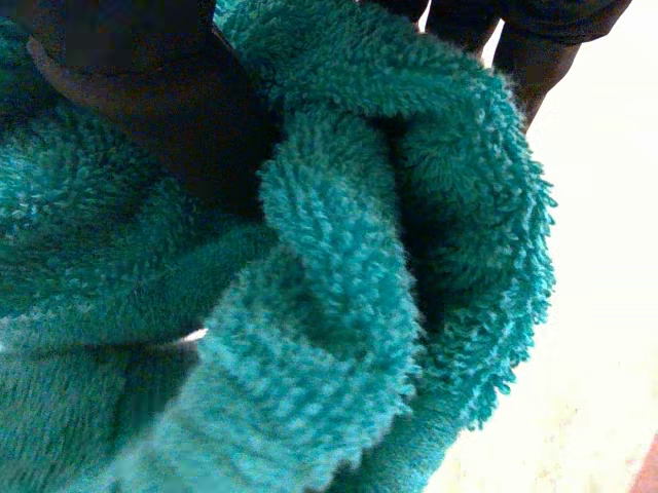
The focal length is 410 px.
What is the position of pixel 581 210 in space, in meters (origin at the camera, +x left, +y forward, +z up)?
(-0.417, 0.654, 0.054)

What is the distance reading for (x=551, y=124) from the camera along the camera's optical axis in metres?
0.607

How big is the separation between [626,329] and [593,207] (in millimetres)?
247

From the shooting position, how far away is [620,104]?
2.121 ft

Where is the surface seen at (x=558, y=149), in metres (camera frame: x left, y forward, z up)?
(-0.359, 0.618, 0.144)

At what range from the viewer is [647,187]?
69.6 cm

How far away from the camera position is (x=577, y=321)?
690 millimetres

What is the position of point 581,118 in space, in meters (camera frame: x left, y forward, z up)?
(-0.397, 0.623, 0.194)

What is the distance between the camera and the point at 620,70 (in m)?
0.636

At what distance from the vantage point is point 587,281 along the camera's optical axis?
68.0 centimetres

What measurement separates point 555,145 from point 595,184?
112mm

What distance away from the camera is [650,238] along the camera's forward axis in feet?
2.356

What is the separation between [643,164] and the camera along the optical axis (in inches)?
26.91

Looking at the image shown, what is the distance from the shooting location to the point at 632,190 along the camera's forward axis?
0.686 m
